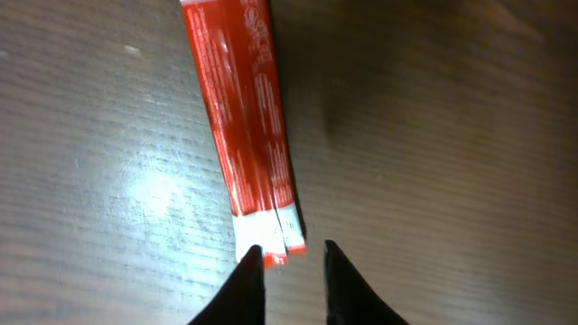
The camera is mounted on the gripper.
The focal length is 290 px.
sideways move to the packet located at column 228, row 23 ... 2.1 centimeters to the left
fingertip plane to the packet ... 4.2 centimeters
Cam-frame TCP up/down to face the packet ... Up
